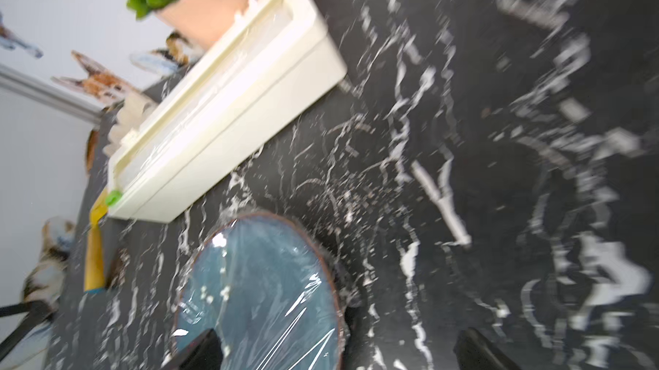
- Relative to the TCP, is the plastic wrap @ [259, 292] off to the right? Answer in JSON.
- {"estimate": false}
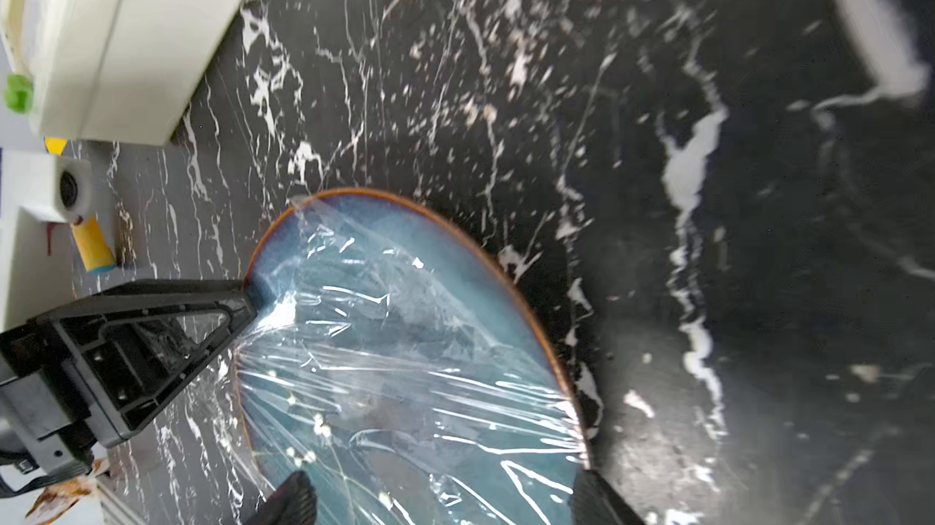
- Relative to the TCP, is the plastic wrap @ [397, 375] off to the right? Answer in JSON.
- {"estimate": false}
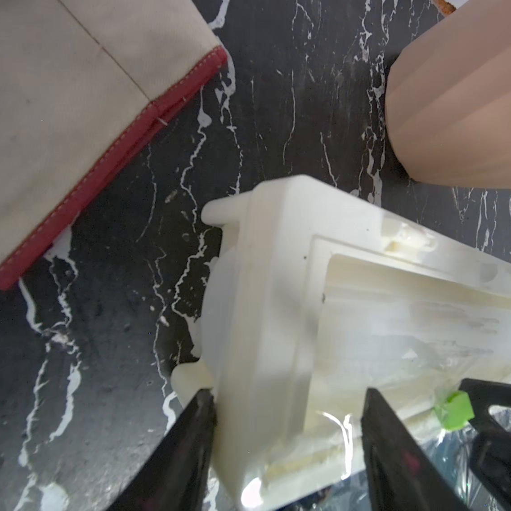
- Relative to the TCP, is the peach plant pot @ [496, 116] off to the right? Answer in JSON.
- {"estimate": true}
